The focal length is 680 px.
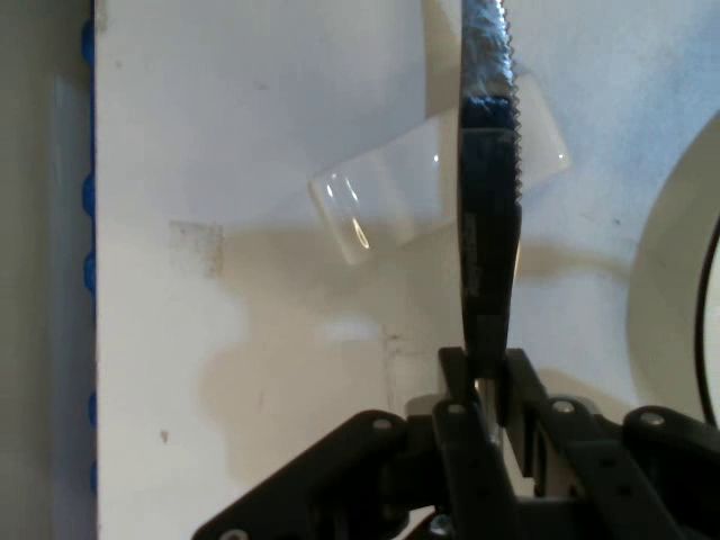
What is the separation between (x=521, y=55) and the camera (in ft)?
0.68

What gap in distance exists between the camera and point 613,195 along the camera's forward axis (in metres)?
0.21

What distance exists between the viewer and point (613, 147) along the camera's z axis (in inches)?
8.10

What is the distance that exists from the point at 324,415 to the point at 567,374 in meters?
0.08

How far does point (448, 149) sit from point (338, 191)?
0.117ft

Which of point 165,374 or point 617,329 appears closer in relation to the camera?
point 617,329

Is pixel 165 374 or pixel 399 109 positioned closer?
pixel 399 109

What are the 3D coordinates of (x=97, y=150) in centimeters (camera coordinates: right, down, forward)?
(-9.1, -4.1, 23.7)

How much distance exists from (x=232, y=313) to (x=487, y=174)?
0.12 m

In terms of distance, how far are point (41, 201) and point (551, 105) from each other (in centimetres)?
45.0

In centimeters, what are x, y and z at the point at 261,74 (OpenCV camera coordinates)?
(-3.2, -6.3, 22.2)

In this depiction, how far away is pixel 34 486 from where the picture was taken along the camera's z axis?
57.3 cm

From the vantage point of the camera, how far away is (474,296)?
0.542 feet

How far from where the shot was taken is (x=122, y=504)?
252mm

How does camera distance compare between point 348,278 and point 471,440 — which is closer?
point 471,440

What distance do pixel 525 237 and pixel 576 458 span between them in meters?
0.11

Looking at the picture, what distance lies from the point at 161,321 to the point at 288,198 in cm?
6.4

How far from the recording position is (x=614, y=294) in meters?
0.21

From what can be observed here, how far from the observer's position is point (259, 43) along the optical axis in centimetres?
22.1

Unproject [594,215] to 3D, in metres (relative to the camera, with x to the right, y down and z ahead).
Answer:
(0.072, -0.017, 0.209)

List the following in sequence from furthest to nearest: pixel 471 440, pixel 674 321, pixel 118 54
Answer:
pixel 118 54 → pixel 674 321 → pixel 471 440

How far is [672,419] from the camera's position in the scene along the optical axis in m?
0.14

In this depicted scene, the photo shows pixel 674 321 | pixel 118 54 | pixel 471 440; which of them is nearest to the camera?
pixel 471 440
